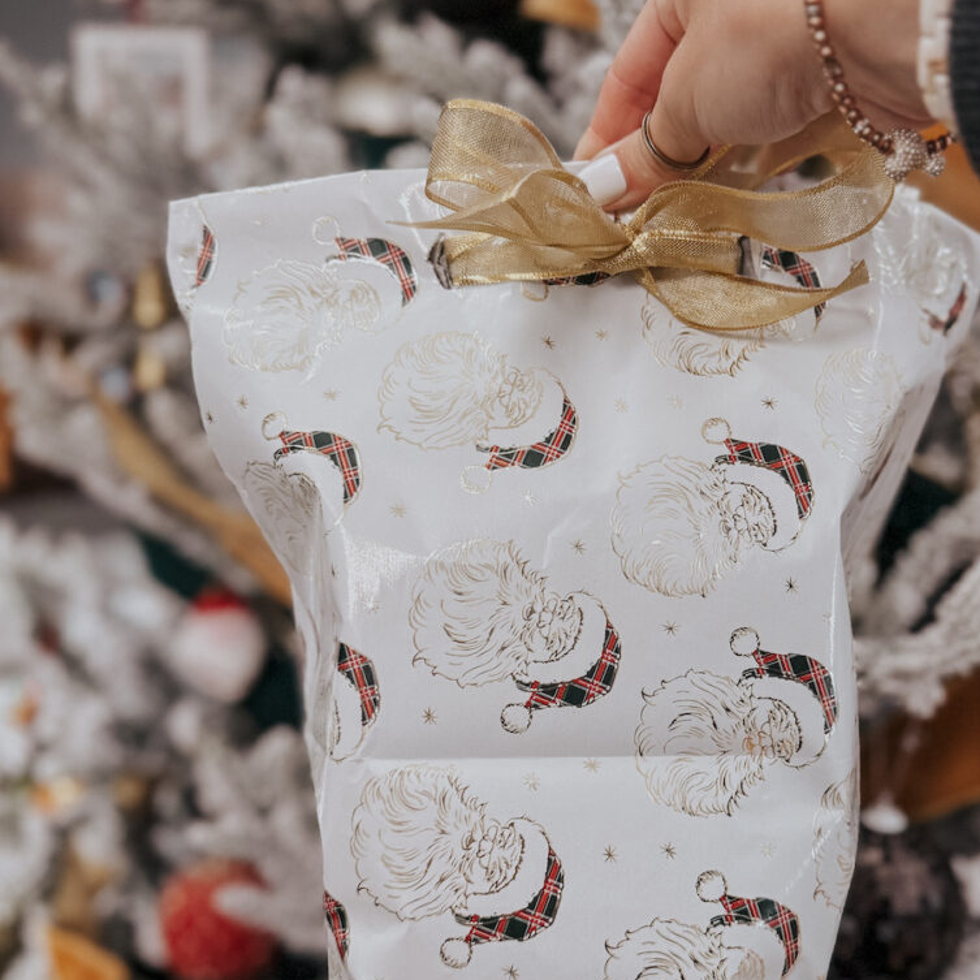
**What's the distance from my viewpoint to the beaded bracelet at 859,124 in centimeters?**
About 38.2 centimetres.

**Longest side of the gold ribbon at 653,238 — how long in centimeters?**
About 11.8 centimetres.

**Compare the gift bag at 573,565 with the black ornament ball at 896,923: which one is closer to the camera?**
The gift bag.

